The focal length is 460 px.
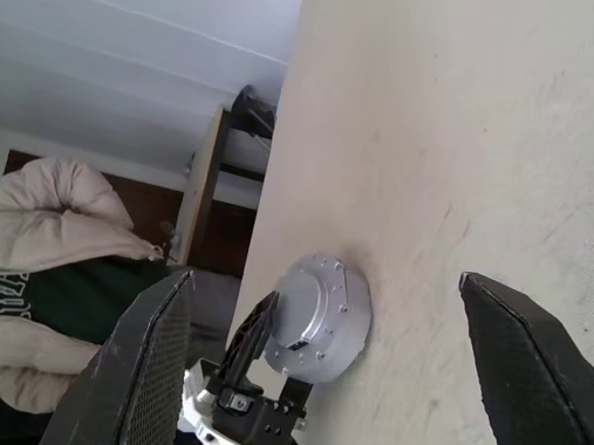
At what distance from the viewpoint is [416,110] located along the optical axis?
1.017 feet

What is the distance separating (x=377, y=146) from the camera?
0.352 meters

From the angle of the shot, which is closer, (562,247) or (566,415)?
(566,415)

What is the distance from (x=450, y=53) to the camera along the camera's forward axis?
287 mm

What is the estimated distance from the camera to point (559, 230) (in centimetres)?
18.7

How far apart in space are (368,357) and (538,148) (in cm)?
16.2

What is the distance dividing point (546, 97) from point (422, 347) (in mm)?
137

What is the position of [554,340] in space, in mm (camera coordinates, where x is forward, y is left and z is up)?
(79, -43, -20)

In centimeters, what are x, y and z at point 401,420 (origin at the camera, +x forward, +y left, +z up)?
(25.4, -5.7, -10.8)

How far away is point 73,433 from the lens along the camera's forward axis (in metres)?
0.060

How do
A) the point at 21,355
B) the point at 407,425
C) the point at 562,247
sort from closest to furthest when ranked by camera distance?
the point at 562,247
the point at 407,425
the point at 21,355

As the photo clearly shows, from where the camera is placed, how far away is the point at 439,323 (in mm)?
242

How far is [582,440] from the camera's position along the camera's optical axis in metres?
0.066

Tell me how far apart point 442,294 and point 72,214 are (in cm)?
110.2

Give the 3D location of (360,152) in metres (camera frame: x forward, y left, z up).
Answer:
(0.381, -0.052, 0.057)

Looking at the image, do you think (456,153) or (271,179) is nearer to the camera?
(456,153)

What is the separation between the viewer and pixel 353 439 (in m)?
0.294

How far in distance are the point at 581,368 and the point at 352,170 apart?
1.055 ft

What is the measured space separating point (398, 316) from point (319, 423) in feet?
0.401

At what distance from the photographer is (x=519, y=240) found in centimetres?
20.5

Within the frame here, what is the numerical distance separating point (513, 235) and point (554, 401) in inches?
5.91

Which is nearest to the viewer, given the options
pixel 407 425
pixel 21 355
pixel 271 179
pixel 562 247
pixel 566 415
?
pixel 566 415

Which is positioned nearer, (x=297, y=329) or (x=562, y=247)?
(x=562, y=247)
